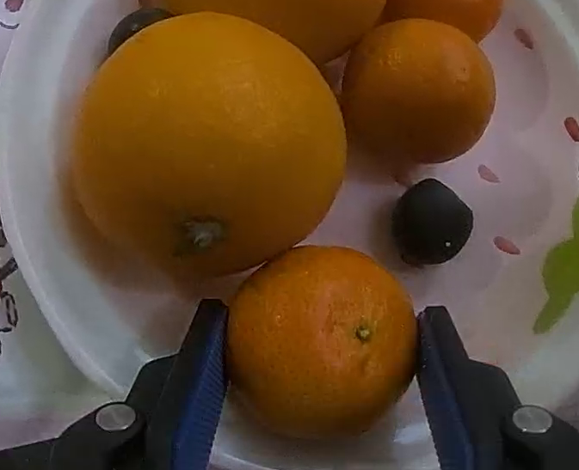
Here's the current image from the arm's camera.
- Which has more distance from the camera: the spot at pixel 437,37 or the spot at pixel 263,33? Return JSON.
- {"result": "spot at pixel 437,37"}
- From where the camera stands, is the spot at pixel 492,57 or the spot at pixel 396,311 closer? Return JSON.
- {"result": "spot at pixel 396,311"}
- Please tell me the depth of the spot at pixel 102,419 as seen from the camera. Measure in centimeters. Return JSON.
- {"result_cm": 7.9}
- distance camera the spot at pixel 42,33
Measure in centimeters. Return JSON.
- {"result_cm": 12.4}
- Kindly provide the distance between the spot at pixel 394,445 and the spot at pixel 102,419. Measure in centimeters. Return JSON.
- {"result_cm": 7.5}
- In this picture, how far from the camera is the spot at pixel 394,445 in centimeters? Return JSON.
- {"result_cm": 12.4}
